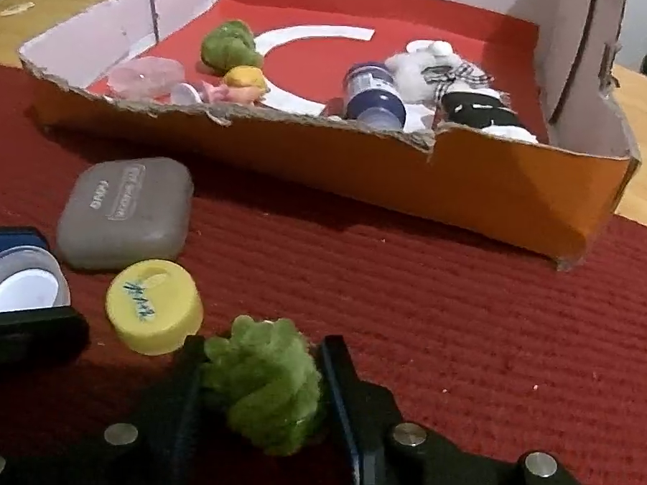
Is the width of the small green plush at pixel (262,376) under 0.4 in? no
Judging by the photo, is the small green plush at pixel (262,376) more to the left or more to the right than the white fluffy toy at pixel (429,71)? left
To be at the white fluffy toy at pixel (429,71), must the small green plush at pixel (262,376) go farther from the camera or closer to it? farther
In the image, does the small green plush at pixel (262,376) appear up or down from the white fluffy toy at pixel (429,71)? down
